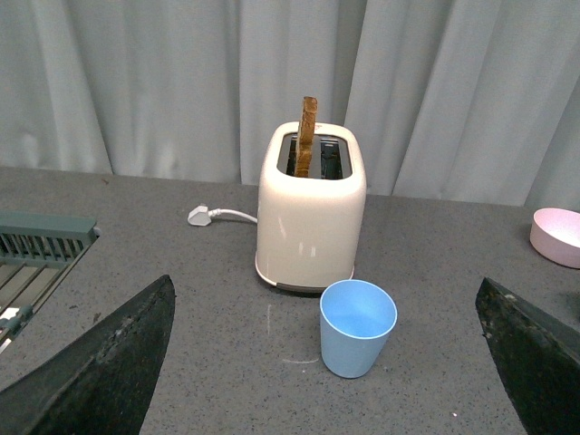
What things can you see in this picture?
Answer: I can see a cream toaster with something brown sticking out of a slot, a light blue cup, a white plug and cord, a grey-green slatted rack, a pink object, a grey curtain and dark gripper fingers, all around a dark grey tabletop.
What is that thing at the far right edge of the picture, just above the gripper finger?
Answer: It's a pink, rounded object with a paler pink top, only partly in view.
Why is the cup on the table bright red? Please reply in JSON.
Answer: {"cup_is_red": false, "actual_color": "light blue"}
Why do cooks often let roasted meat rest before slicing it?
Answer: Resting helps the meat hold on to more of its juices when it's cut.
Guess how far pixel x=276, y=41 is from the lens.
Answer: Somewhere near 59.0 centimetres.
